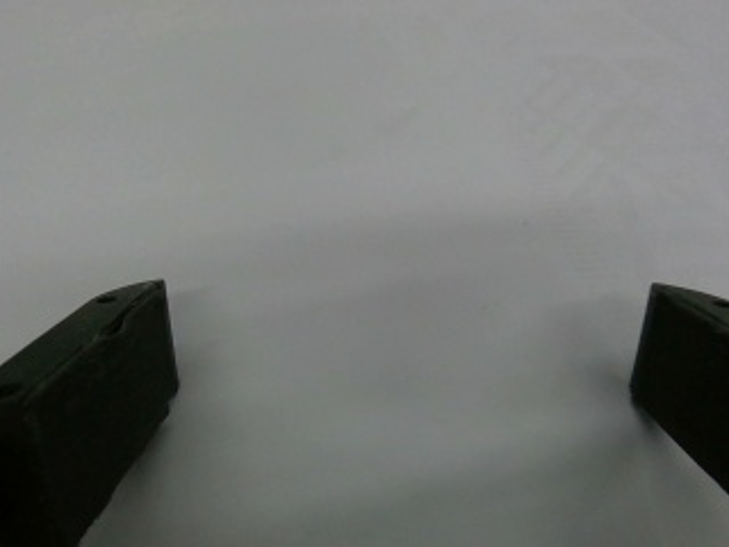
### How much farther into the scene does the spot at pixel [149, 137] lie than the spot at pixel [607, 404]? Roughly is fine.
31mm

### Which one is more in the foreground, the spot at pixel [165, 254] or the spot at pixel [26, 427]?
the spot at pixel [26, 427]

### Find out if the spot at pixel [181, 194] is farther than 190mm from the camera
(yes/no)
no

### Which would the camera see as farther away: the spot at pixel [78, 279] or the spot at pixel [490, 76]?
the spot at pixel [490, 76]

